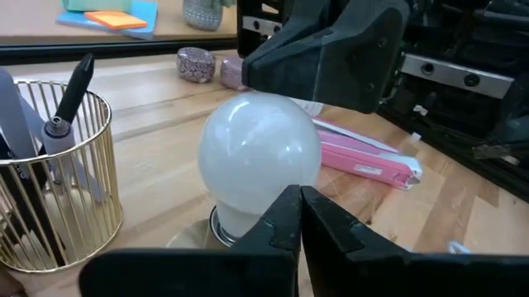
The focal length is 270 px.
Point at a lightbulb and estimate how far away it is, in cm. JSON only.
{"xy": [259, 149], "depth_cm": 11.4}
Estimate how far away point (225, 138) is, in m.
0.117
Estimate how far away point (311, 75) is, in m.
0.123
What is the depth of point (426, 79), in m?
0.139
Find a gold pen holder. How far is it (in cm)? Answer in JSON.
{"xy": [61, 218], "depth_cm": 15.6}
